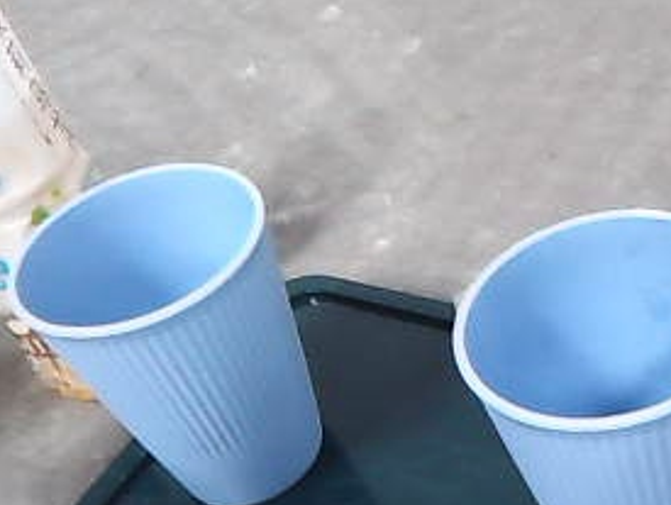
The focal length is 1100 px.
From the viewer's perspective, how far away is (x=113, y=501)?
0.43 metres

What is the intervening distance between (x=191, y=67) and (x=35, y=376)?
0.24 metres

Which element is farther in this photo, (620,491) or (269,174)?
(269,174)

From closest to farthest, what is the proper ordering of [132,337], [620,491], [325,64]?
[620,491] < [132,337] < [325,64]

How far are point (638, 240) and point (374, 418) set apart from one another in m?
0.15

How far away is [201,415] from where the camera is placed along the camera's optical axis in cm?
36.7

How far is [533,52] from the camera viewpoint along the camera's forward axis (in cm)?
58.8

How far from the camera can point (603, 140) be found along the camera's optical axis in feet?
1.68

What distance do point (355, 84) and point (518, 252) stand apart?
1.075ft

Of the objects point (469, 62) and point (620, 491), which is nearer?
point (620, 491)

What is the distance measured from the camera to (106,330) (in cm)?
33.9

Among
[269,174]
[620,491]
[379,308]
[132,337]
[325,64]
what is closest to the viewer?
[620,491]

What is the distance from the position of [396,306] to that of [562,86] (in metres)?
0.17

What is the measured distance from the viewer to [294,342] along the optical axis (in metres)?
0.39

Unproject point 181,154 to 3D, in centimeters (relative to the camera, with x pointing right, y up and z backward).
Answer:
(-7.9, 5.1, -61.3)

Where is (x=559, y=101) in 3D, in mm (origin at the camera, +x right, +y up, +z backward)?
(111, 76, -547)

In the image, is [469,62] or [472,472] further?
[469,62]

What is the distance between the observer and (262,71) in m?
0.66

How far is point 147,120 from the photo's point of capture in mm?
648

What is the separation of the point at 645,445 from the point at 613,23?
37.9 centimetres

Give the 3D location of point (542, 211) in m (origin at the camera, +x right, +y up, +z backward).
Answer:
(0.092, 0.019, -0.488)

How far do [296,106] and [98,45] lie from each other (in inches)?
7.09

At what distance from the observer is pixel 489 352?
11.60 inches
